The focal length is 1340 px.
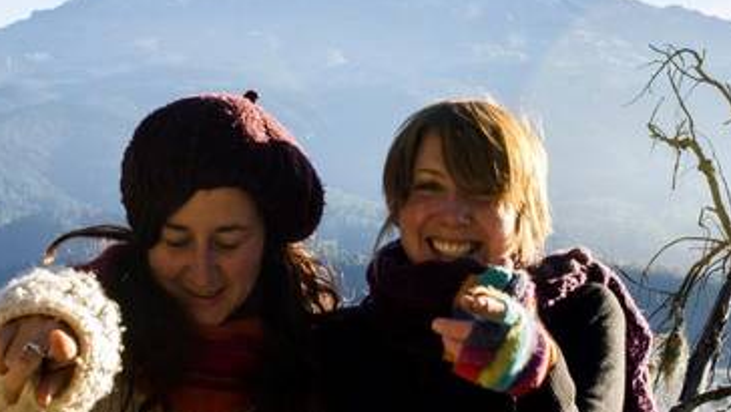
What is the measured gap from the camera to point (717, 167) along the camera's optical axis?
356cm

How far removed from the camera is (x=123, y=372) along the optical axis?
7.83ft

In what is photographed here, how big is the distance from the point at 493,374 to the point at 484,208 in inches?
19.8

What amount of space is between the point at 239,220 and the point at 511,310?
774 millimetres

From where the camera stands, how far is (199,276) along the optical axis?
238 centimetres

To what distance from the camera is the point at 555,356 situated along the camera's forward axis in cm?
186

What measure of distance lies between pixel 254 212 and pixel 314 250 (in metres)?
0.30

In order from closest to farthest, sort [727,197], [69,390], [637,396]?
[69,390] → [637,396] → [727,197]

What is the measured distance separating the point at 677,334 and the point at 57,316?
6.87ft

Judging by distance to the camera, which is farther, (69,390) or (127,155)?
(127,155)

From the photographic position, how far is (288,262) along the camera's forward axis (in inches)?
100.0

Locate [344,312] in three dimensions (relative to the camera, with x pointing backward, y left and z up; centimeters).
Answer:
(-245, 4, -19)

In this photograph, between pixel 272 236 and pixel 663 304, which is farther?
pixel 663 304

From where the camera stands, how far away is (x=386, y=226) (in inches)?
94.4

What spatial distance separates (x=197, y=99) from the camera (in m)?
2.44

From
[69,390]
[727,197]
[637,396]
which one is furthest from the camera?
[727,197]

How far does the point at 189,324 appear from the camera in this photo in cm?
240

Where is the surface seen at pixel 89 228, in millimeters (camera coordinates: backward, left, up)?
(-2494, 513, -41)

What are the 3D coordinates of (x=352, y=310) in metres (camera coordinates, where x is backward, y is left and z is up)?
(-2.43, 0.02, -0.19)

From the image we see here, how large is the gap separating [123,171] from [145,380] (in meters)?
0.38

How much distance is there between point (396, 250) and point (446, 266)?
21 centimetres

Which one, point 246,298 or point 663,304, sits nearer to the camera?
point 246,298

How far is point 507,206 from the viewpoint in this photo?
2212mm
